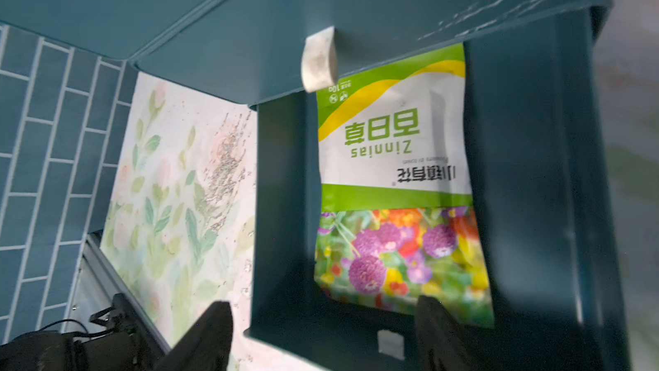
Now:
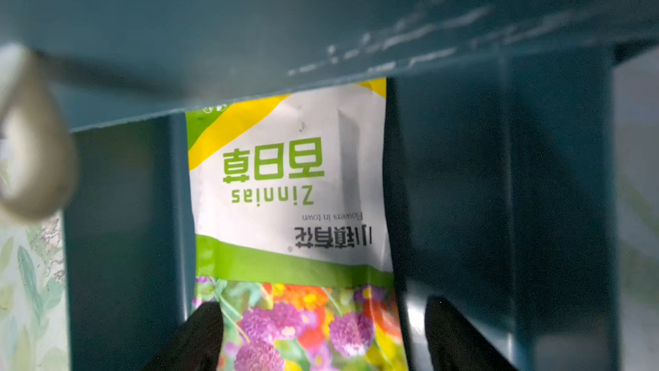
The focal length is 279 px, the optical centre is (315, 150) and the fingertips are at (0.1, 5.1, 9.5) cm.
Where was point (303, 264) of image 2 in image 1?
[403, 193]
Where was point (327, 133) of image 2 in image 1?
[421, 105]
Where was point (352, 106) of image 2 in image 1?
[440, 86]
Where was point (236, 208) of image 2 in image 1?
[354, 160]
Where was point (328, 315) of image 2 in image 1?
[421, 229]
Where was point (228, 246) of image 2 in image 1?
[347, 187]
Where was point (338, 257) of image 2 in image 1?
[430, 186]
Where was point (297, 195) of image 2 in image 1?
[399, 147]
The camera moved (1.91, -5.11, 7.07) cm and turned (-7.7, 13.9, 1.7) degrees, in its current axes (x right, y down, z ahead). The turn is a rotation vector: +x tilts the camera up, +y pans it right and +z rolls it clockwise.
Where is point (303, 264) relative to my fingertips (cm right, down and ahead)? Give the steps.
Same point in image 1: (403, 193)
Lens distortion: small
With the camera's turn undone = (403, 193) rotated by (7.7, -13.9, -1.7) degrees = (333, 152)
Shift in y = 152 - 264 = -112 px
Pixels from centre = 152 - 150 = 2 px
Depth = (focal length · move down - pixels from centre · move ahead) / shift = (279 · (-5.11) - 2 · 7.07) / (-112) = (-1425.69 - 14.14) / (-112) = -1439.83 / (-112) = 12.9 cm
Right of the camera ≈ -0.5 cm
Down from the camera ≈ 4.9 cm
Offset = (right, down, depth) - fingertips = (-0.5, 4.9, 12.9) - (0.1, 5.1, 9.5) = (-0.6, -0.2, 3.4) cm
Would the fingertips close on that exact spot? no
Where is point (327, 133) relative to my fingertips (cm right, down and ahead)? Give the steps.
Same point in image 1: (421, 105)
Lens distortion: small
With the camera's turn undone = (421, 105) rotated by (7.7, -13.9, -1.7) degrees = (349, 67)
Shift in y = 67 - 133 = -66 px
Pixels from centre = 67 - 150 = -83 px
Depth = (focal length · move down - pixels from centre · move ahead) / shift = (279 · (-5.11) - (-83) · 7.07) / (-66) = (-1425.69 - (-586.81)) / (-66) = -838.88 / (-66) = 12.7 cm
Right of the camera = (x - centre x) · depth / focal length = (327 - 315) · 12.7 / 279 = 0.5 cm
Down from the camera = (y - centre y) · depth / focal length = (133 - 150) · 12.7 / 279 = -0.8 cm
Offset = (right, down, depth) - fingertips = (0.5, -0.8, 12.7) - (0.1, 5.1, 9.5) = (0.4, -5.9, 3.2) cm
Would the fingertips close on that exact spot? no
